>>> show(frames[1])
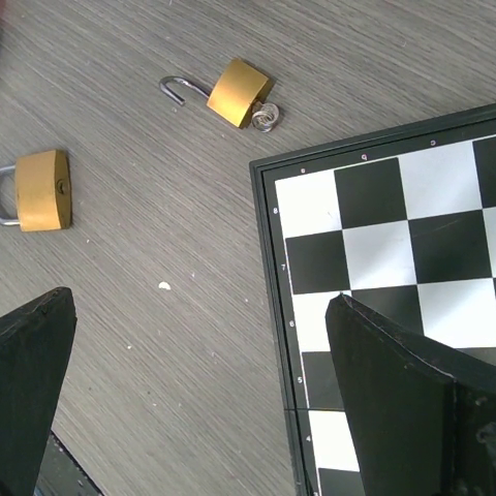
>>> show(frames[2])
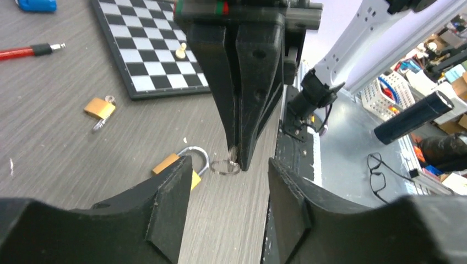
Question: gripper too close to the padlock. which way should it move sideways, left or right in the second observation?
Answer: Right

